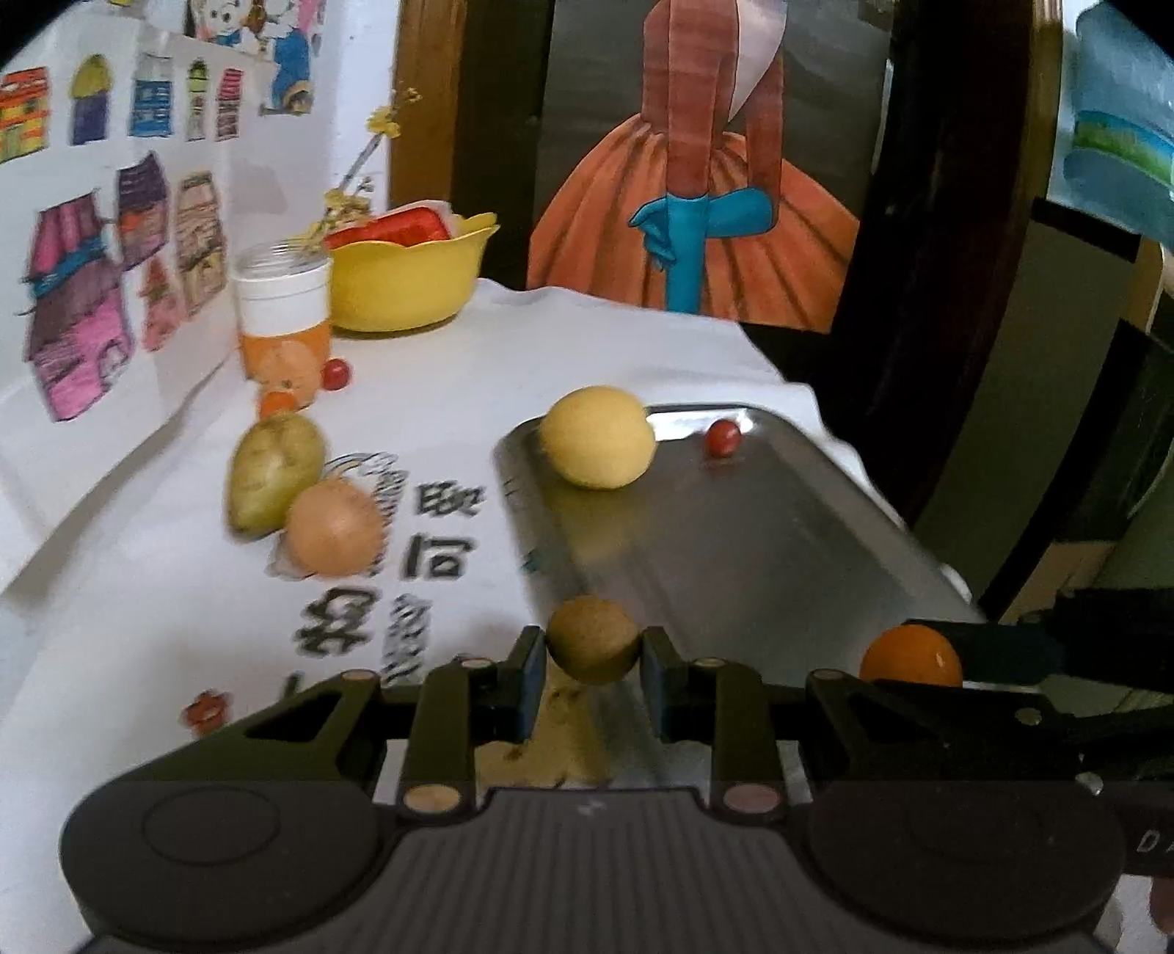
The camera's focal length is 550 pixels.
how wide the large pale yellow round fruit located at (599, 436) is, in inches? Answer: Maybe 2.4in.
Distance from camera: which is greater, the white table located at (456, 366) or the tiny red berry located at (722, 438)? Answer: The white table.
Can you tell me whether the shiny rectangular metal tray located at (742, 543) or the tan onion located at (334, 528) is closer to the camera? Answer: I'd say the tan onion.
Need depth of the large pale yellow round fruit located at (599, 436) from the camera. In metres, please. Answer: I'd estimate 0.286m.
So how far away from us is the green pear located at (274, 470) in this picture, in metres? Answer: 0.231m, roughly.
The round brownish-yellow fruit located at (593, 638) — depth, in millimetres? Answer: 157mm or so.
